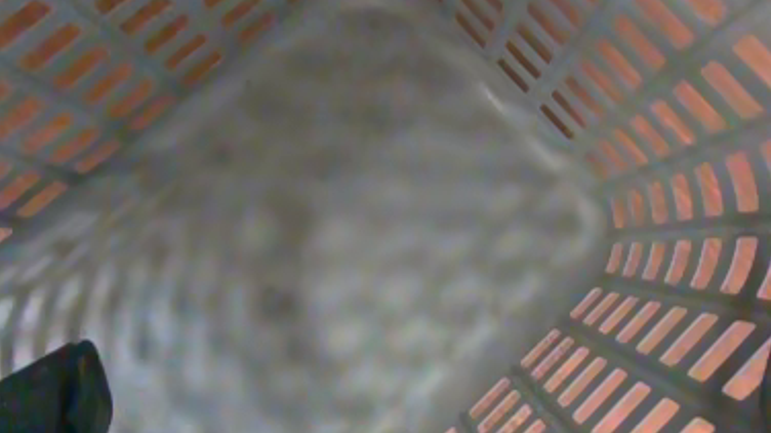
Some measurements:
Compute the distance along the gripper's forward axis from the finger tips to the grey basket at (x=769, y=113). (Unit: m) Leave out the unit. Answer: 0.129
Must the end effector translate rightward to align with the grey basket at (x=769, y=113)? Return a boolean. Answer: true
